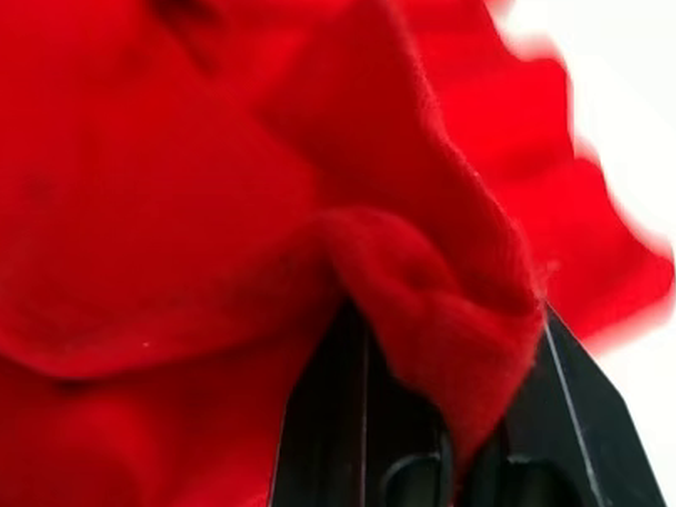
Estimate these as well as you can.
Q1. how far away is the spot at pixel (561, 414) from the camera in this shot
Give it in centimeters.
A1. Around 5.9 cm.

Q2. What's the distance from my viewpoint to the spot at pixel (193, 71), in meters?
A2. Around 0.166 m.

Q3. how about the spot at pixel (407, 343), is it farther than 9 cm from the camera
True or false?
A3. False.

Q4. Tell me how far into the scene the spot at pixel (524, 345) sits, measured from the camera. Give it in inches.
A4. Around 2.4 in.

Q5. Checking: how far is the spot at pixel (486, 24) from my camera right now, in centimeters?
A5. Around 21.1 cm.

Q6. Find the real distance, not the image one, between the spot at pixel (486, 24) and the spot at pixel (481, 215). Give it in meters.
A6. Around 0.164 m.

